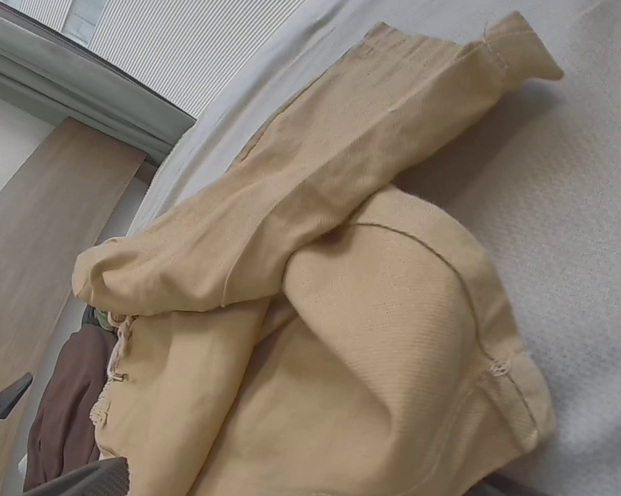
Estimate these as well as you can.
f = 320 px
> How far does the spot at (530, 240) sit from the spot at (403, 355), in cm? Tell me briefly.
roughly 5.4 centimeters
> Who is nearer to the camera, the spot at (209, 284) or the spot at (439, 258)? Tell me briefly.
The closer one is the spot at (439, 258).
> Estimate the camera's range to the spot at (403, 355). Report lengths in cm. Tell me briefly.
Its depth is about 6.3 centimeters.
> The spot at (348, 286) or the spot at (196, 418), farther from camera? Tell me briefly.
The spot at (196, 418), I'd say.
